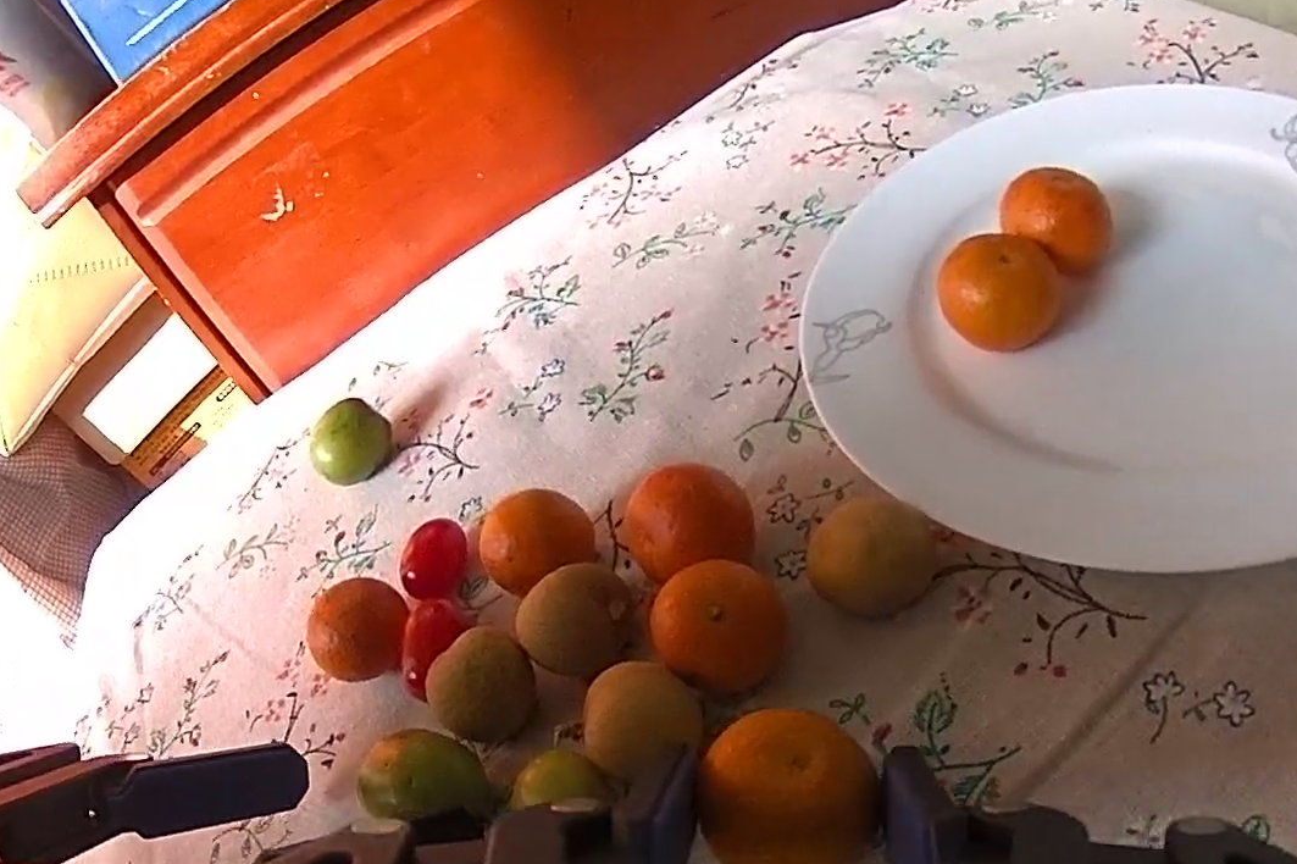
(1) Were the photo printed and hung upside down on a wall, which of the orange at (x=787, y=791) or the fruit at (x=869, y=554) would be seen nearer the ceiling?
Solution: the orange
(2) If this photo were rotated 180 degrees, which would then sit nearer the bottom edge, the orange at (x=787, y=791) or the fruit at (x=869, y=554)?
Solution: the fruit
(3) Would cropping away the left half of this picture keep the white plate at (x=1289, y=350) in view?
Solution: yes
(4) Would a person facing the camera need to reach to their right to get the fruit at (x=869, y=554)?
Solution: no
